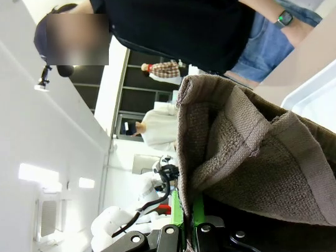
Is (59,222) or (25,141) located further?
(59,222)

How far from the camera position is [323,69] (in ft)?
1.109

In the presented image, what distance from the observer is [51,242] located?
8.363ft

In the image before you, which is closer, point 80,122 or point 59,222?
point 59,222

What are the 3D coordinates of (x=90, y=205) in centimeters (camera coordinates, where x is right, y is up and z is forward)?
(-157.3, -155.7, 418.8)

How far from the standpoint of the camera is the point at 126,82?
5839 millimetres

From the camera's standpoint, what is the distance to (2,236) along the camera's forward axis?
5.187ft

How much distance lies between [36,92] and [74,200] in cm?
199.5

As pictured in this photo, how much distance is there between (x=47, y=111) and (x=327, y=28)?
2.942 m

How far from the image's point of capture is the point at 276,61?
0.688 meters

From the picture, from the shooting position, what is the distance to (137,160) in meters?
5.629

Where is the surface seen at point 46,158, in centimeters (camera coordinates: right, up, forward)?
(-156.6, -39.9, 262.7)

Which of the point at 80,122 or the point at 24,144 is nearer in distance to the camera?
the point at 24,144

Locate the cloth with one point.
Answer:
(260,162)

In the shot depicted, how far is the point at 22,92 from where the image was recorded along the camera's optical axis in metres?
2.054

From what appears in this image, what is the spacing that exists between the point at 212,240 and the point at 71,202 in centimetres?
380.9

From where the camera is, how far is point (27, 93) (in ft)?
7.056

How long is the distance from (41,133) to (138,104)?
11.362 ft
